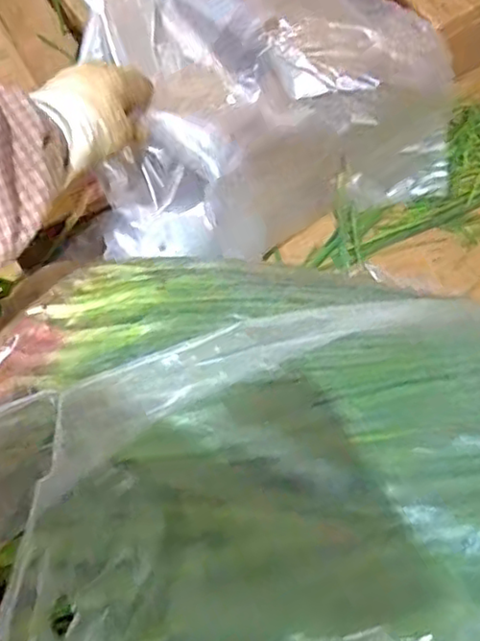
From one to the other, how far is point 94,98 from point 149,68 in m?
0.154

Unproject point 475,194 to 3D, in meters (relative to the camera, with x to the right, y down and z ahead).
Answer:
(0.243, -0.131, 0.676)

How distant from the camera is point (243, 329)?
0.343 m

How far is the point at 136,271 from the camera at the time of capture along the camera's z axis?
16.59 inches

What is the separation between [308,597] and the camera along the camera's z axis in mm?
274

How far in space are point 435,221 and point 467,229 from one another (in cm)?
3.3

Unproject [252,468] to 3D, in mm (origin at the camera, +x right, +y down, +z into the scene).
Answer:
(5, 64, 299)

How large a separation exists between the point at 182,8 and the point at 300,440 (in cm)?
42.9

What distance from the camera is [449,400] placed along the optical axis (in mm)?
315

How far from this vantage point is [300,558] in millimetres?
279

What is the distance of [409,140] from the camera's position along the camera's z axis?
2.039 feet

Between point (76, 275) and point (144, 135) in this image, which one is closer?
point (76, 275)

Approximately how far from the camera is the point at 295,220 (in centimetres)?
65.0

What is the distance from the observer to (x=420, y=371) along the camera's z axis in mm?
327

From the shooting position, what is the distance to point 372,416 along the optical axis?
30.9 cm

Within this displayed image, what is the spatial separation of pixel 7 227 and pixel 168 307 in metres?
0.102

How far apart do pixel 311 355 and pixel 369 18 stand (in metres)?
0.371

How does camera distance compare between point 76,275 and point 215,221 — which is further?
point 215,221

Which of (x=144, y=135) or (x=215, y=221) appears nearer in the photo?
(x=144, y=135)

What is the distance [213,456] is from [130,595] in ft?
0.209

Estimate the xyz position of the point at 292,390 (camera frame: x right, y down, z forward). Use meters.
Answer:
(0.025, 0.032, 0.319)

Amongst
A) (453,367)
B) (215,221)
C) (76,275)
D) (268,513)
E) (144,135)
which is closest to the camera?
(268,513)

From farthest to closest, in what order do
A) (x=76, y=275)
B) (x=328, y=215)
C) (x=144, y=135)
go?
(x=328, y=215) > (x=144, y=135) > (x=76, y=275)
